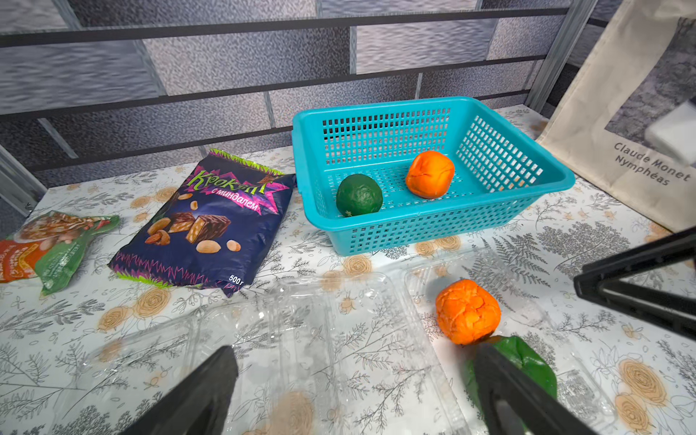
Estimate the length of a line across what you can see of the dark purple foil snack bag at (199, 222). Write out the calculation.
Real size ≈ 15.8 cm
Edge pixels: (162, 206), (268, 251)
Size in the image = √((268 − 162)² + (251 − 206)²) = 115 px
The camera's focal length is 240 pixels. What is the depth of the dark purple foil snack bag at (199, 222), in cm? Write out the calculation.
Distance = focal length × real size ÷ size in the image = 240 × 15.8 ÷ 115 = 33.0 cm
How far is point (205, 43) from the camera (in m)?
0.406
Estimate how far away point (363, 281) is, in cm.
32.7
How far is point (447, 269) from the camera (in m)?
0.342
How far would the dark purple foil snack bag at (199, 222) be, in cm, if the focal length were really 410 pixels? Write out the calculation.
Distance = focal length × real size ÷ size in the image = 410 × 15.8 ÷ 115 = 56.3 cm
